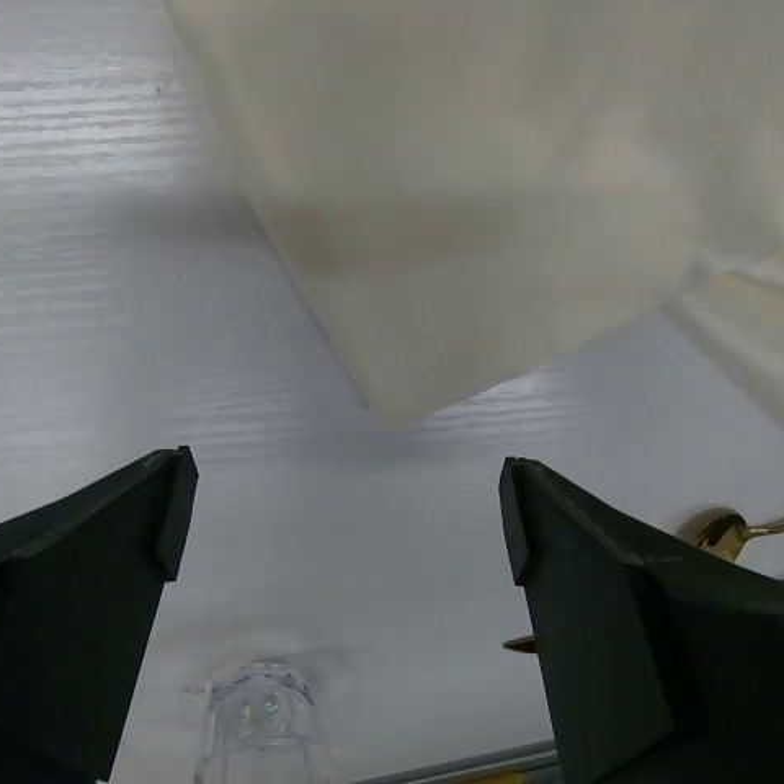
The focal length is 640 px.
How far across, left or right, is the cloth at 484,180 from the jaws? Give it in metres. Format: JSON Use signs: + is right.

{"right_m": 0.042}

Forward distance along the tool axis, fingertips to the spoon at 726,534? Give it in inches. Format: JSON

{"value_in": 2.3}

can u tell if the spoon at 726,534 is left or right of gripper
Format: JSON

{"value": "right"}

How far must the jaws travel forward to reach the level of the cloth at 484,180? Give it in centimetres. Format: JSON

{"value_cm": 10.4}

